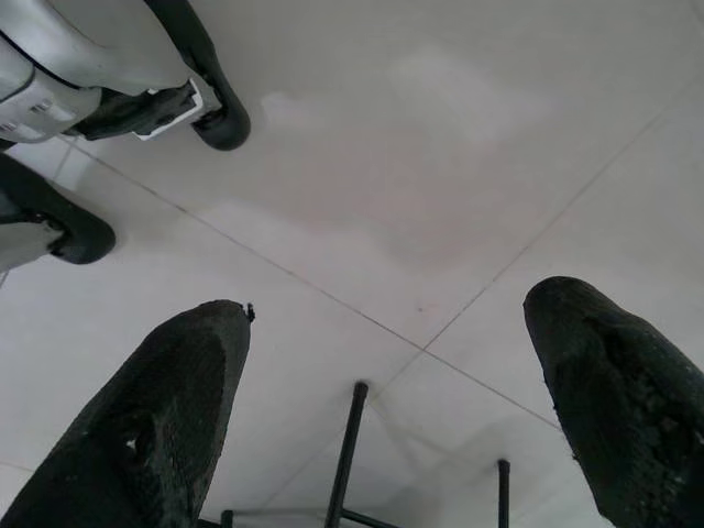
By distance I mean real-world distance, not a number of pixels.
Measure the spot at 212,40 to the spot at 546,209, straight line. 505 millimeters.
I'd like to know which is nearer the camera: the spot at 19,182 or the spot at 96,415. The spot at 96,415.
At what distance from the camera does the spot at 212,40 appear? 501 millimeters.
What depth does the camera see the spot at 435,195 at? 619 millimeters.
